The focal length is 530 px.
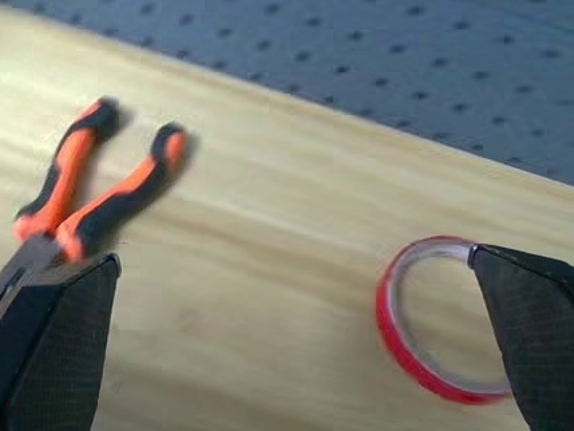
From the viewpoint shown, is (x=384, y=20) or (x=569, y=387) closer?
(x=569, y=387)

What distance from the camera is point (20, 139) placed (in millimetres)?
263

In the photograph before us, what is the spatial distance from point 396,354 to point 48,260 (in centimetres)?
15.8

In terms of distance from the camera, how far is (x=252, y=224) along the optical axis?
0.899 feet

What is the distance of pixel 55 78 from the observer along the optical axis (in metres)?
0.297

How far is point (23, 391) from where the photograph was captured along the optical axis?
6.1cm

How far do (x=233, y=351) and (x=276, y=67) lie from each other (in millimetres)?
175

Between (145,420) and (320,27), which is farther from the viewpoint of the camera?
(320,27)

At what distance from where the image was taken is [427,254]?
0.925 feet

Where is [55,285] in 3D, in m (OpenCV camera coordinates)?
(-0.034, 0.011, 0.076)

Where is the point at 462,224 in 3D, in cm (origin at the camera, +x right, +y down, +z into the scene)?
(9.9, 0.5, 31.0)

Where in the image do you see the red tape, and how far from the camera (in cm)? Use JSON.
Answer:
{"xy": [438, 320], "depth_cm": 26.8}

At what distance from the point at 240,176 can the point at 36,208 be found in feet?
0.355

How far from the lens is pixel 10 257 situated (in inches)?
8.86

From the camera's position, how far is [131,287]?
0.236 meters

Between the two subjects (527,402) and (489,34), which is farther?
(489,34)

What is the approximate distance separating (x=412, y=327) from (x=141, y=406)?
0.133 meters

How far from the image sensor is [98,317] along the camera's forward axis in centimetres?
9.1
